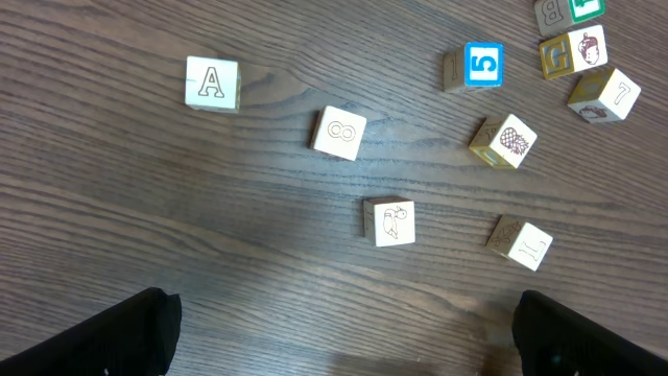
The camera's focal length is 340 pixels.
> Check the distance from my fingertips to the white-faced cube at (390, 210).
approx. 15 cm
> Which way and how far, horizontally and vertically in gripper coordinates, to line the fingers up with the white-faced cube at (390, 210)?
4 cm to the right, 5 cm down
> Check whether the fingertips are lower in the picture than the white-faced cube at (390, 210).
yes
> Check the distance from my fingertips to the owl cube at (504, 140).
approx. 21 cm
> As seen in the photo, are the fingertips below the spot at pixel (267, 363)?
no
